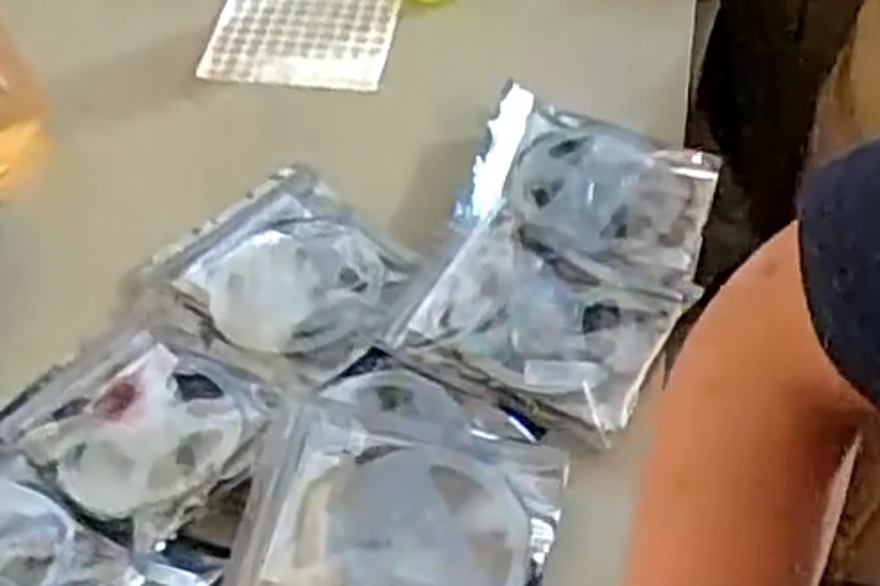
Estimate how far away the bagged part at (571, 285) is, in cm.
66.5
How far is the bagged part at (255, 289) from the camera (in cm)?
66.2
